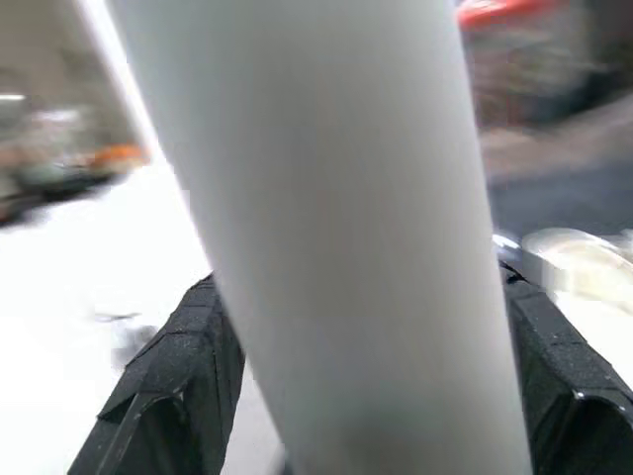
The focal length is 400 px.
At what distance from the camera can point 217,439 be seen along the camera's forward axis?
2.74 inches

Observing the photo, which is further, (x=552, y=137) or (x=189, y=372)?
(x=552, y=137)

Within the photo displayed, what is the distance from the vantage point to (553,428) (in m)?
0.06

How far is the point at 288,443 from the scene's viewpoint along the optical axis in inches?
2.51

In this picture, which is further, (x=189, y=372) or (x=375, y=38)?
(x=189, y=372)

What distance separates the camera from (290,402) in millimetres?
60

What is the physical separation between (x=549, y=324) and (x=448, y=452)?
0.03 meters

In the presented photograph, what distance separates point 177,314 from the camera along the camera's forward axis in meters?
0.07

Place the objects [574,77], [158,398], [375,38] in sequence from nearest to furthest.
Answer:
[375,38] < [158,398] < [574,77]

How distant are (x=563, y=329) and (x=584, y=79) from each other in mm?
988

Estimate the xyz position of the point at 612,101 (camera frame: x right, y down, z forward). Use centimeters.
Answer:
(65.7, -27.9, 85.4)

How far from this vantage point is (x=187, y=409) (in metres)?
0.06

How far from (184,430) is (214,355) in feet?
0.04

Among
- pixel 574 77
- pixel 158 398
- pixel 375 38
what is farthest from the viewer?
pixel 574 77

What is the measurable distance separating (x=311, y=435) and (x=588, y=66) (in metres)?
1.03

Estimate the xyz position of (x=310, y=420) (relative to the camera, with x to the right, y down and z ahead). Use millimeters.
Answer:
(0, 29, 61)

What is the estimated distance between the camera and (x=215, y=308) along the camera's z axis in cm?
7.4

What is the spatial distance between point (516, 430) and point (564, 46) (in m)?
0.97

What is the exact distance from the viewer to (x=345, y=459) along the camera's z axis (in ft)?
0.20

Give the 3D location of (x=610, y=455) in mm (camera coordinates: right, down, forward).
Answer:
(44, 33, 58)

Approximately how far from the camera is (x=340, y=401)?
57 millimetres

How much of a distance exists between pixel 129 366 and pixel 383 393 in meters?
0.04

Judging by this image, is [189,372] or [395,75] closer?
[395,75]
